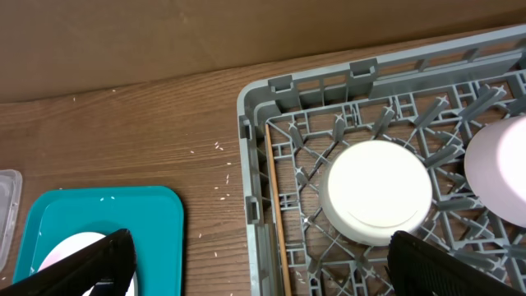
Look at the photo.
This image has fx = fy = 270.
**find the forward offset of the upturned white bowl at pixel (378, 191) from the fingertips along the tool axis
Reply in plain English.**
The gripper's remaining advance to be level with the upturned white bowl at pixel (378, 191) is 15.0 cm.

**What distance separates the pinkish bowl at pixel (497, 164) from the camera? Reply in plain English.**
The camera is separated from the pinkish bowl at pixel (497, 164) by 24.8 cm.

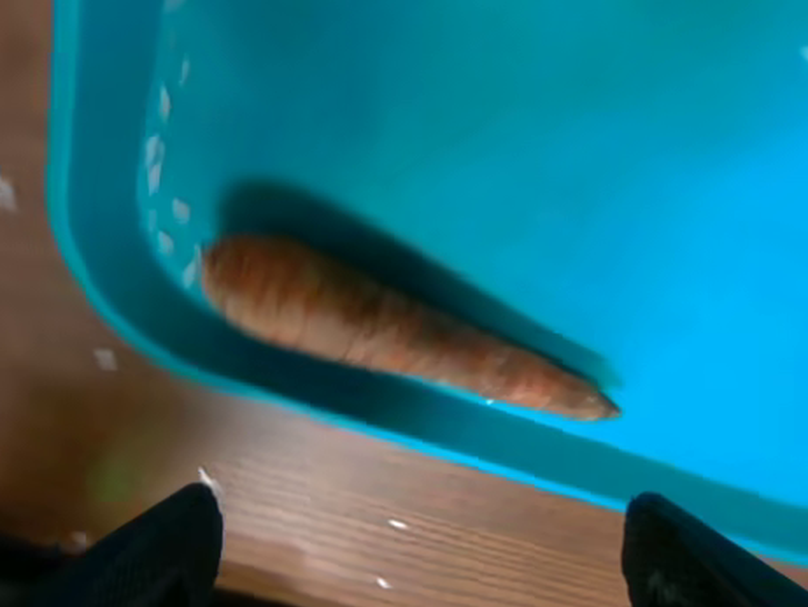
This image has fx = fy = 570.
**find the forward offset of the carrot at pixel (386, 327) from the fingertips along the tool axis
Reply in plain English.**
The gripper's remaining advance to be level with the carrot at pixel (386, 327) is 5.7 cm.

